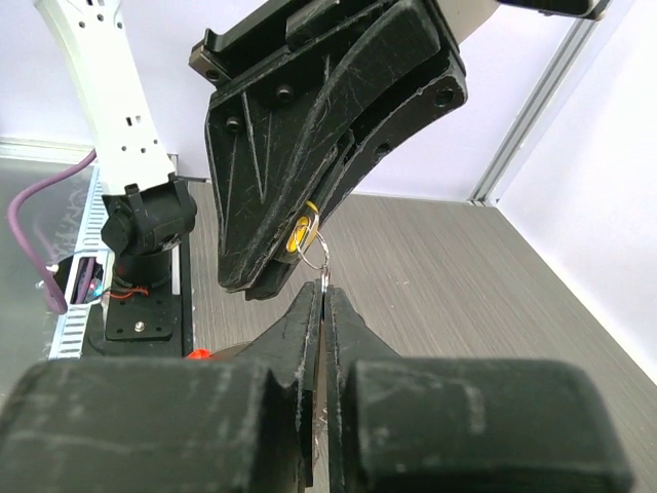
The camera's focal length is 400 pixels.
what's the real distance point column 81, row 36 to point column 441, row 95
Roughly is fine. 34cm
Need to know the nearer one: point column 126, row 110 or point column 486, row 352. point column 126, row 110
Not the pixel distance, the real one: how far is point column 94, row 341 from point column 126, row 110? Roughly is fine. 24cm
